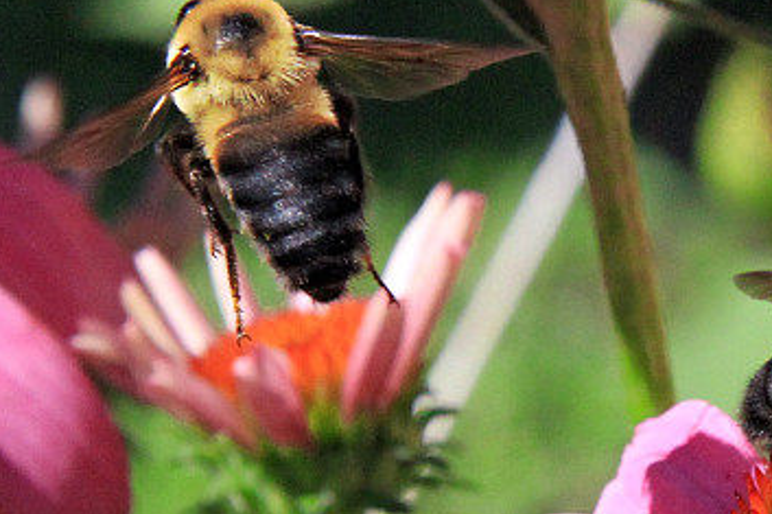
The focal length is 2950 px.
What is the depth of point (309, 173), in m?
0.244
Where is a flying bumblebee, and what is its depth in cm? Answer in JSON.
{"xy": [270, 125], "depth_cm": 24.5}
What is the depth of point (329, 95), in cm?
24.8
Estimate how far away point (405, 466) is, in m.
0.264
